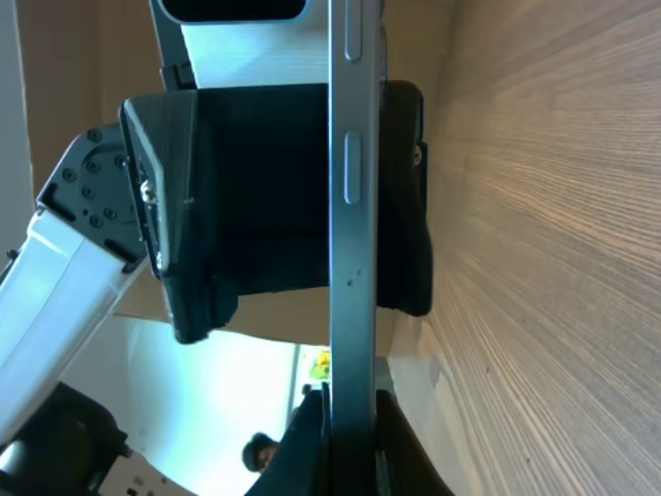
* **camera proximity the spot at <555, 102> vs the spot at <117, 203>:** the spot at <117, 203>
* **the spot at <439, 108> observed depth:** 29.2 inches
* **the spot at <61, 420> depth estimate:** 13.6 inches
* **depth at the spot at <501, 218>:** 17.0 inches
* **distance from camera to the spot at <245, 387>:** 107.9 inches
